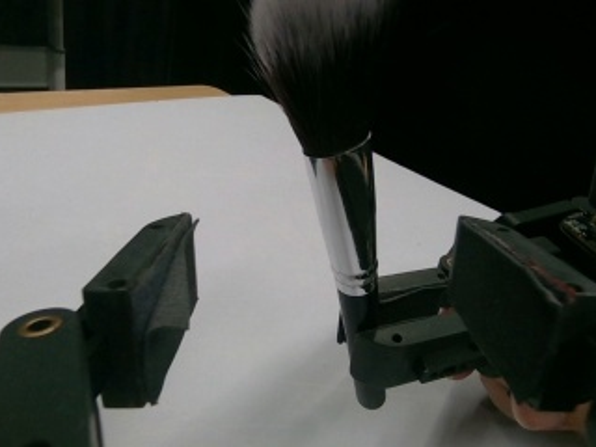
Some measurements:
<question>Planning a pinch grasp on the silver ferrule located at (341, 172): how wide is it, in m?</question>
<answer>About 0.012 meters.</answer>
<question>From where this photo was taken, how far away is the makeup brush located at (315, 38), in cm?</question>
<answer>About 7.1 centimeters.</answer>
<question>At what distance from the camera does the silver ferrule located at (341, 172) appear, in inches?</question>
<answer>About 3.4 inches.</answer>
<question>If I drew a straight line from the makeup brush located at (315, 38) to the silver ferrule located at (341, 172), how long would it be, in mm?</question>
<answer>About 28 millimeters.</answer>
